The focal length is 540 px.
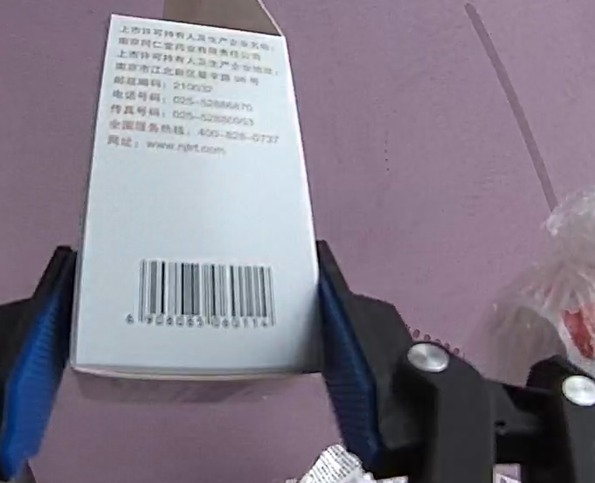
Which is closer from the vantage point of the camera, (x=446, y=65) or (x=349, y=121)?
(x=349, y=121)

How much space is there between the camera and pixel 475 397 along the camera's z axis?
3.03 inches

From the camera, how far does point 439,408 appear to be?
0.074 m

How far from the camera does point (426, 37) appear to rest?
0.460m

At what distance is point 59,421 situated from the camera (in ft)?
1.045

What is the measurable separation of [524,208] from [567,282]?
35.3cm

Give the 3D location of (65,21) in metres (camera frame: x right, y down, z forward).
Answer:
(-0.173, -0.163, 0.351)

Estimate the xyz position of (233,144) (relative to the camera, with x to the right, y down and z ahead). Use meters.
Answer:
(-0.014, -0.021, 0.115)

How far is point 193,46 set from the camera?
12.1 cm

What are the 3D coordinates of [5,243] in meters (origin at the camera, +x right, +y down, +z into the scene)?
(-0.191, 0.008, 0.320)

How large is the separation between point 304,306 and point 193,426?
27.7cm

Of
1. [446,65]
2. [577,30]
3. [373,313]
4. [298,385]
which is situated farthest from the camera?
[577,30]

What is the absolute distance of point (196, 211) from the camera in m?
0.105

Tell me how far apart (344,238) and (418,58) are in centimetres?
18.0

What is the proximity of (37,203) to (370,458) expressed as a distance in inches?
12.64

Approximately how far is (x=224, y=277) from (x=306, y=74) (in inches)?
13.39

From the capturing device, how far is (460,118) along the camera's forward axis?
1.502 feet

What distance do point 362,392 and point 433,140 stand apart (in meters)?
0.394

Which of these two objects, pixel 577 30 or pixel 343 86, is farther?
pixel 577 30

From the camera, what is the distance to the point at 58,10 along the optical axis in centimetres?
35.0

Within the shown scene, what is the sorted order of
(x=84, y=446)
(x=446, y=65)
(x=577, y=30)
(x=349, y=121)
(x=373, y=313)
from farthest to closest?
(x=577, y=30) > (x=446, y=65) > (x=349, y=121) > (x=84, y=446) > (x=373, y=313)

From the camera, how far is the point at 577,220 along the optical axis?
0.146 meters

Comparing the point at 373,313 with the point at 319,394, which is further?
the point at 319,394
